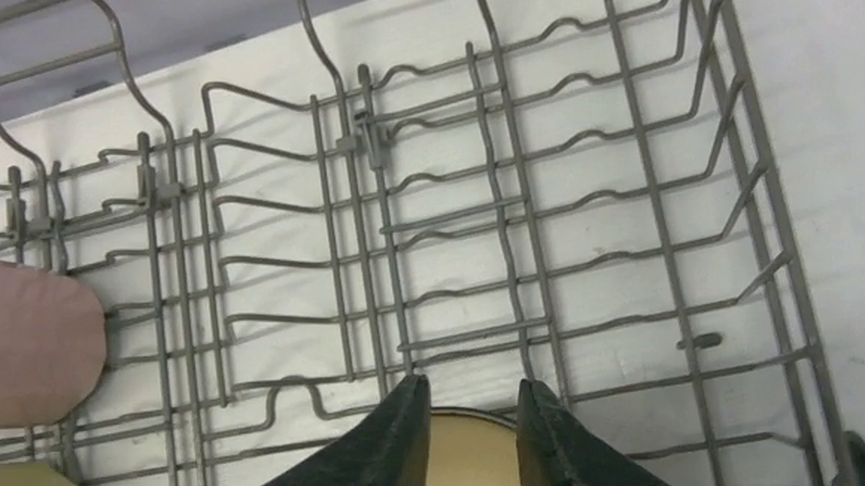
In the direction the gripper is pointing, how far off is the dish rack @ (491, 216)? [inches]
The dish rack @ (491, 216) is 6.1 in ahead.
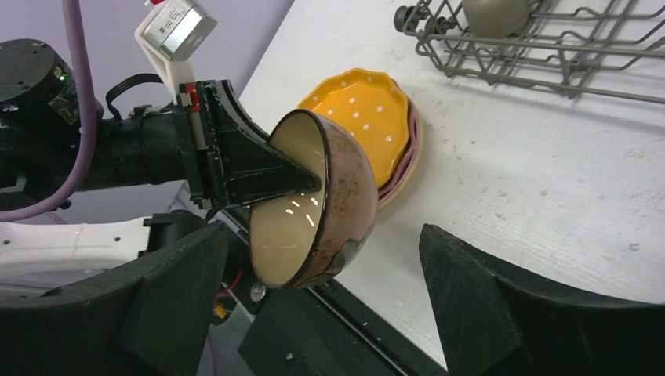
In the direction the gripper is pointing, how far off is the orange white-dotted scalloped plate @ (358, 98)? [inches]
The orange white-dotted scalloped plate @ (358, 98) is 11.5 in ahead.
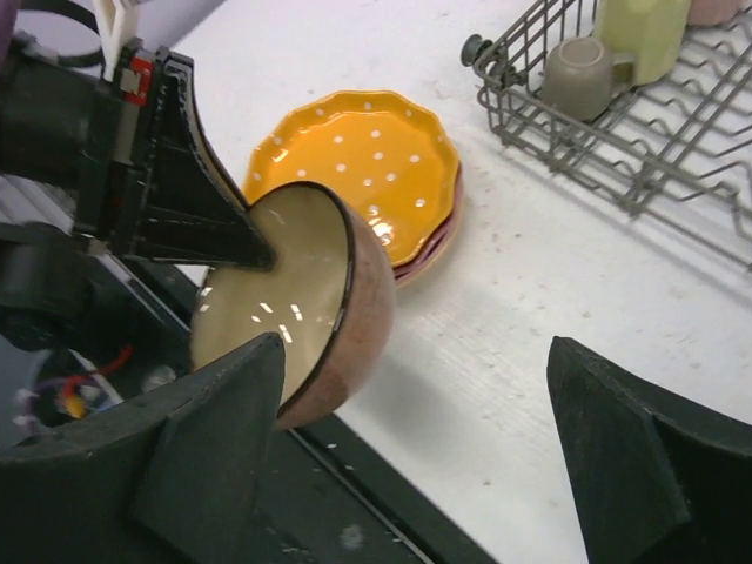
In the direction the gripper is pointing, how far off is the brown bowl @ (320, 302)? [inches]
The brown bowl @ (320, 302) is 4.0 in ahead.
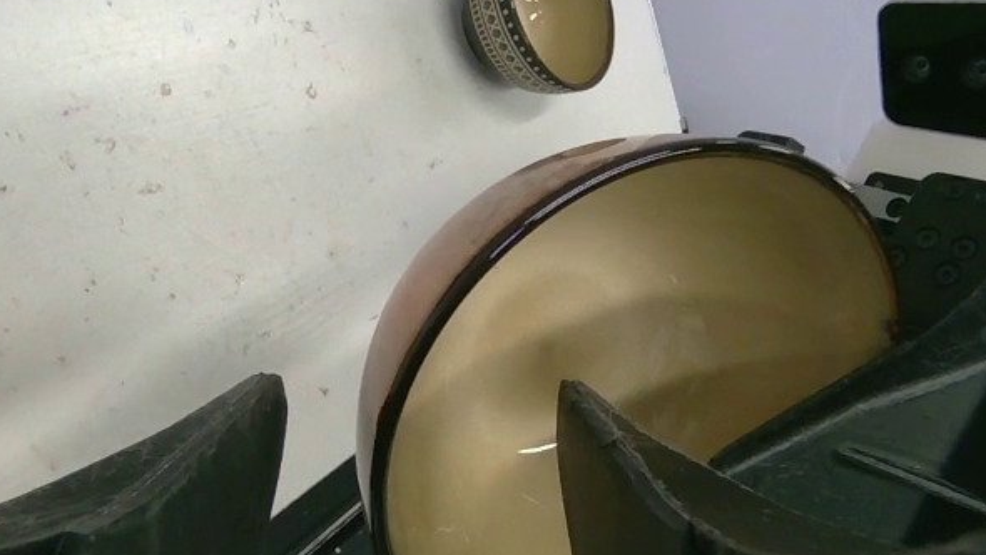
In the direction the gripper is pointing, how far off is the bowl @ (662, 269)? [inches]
The bowl @ (662, 269) is 1.8 in ahead.
